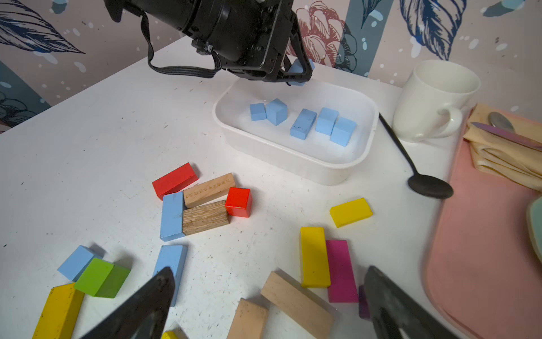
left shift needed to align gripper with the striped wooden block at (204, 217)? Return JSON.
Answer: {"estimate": true}
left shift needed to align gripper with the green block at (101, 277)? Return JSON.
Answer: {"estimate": true}
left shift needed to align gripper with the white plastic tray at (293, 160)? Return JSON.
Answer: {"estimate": false}
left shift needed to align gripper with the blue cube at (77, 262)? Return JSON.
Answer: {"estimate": true}
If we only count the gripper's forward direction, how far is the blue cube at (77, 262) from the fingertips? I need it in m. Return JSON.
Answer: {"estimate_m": 0.093}
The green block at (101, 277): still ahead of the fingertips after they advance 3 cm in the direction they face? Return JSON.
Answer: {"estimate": true}
